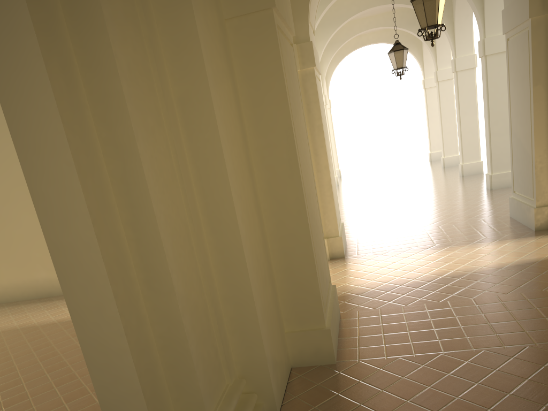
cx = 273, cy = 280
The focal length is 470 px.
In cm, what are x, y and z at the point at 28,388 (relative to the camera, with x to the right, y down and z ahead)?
(-319, 140, 609)

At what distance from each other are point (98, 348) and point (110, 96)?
1629 mm

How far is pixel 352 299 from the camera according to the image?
6994mm

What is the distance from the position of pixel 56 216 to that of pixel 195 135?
1319 mm

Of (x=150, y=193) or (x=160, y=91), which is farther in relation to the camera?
(x=160, y=91)

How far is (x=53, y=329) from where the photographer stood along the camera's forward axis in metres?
8.37

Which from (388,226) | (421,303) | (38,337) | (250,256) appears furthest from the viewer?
(388,226)

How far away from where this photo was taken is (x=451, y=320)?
5.66 m

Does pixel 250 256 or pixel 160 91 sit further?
pixel 250 256

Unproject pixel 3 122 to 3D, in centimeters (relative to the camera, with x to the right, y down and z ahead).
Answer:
(-562, -327, 974)

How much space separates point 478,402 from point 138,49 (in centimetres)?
385

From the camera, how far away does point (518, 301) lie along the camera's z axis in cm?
585

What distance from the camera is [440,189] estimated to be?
15225mm

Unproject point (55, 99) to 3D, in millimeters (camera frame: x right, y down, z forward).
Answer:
(-1244, -1030, 2666)

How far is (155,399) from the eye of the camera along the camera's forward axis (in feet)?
11.0

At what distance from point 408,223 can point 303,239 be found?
7.09 meters

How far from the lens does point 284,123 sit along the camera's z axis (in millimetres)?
4520

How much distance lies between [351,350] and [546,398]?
6.73 ft

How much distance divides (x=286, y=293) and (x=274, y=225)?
2.46 feet

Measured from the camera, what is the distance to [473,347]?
16.2 feet

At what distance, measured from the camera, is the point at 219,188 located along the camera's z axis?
3802 millimetres

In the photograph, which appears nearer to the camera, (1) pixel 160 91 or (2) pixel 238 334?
(1) pixel 160 91

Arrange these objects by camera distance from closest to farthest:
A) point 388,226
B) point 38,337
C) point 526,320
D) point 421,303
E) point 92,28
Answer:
1. point 92,28
2. point 526,320
3. point 421,303
4. point 38,337
5. point 388,226
